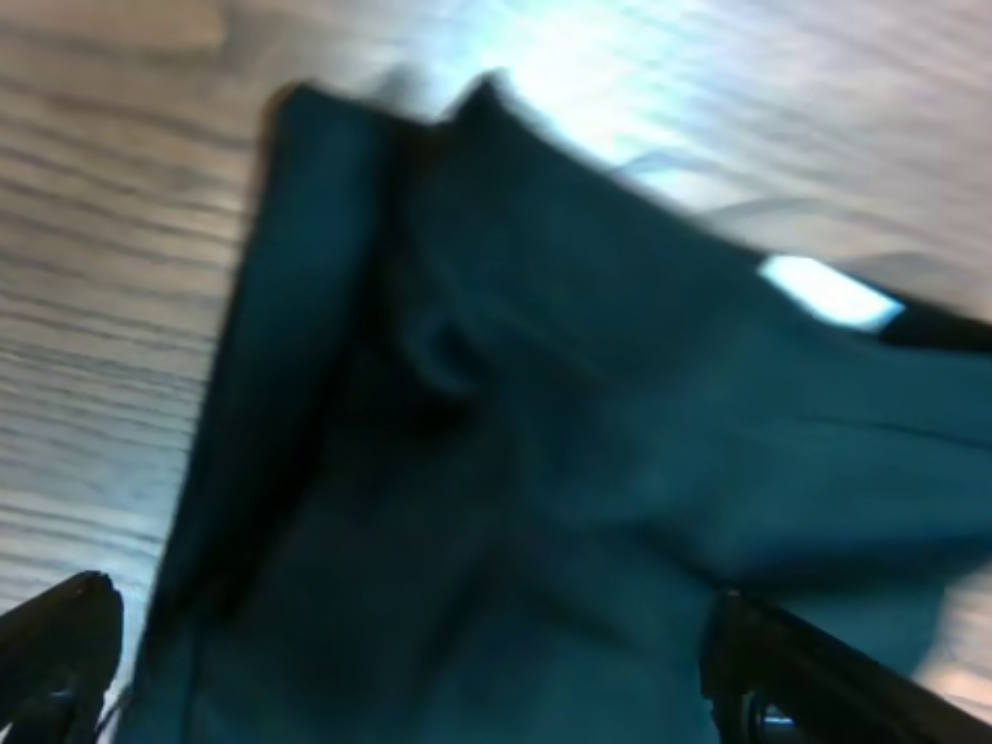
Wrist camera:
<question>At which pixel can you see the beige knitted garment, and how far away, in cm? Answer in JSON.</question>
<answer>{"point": null, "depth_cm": null}</answer>
<question>Must the end effector translate rightward to align with the small white tag seen at (x=829, y=290)? Answer in JSON.</question>
<answer>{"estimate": true}</answer>
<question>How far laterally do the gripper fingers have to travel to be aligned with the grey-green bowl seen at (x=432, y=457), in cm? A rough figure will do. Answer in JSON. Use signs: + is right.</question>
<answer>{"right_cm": null}</answer>
<question>Point to the black garment, then give the depth in cm. Answer in JSON.</question>
<answer>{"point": [583, 476], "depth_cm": 18}</answer>
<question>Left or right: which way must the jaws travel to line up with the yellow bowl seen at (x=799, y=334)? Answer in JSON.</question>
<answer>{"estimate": null}</answer>
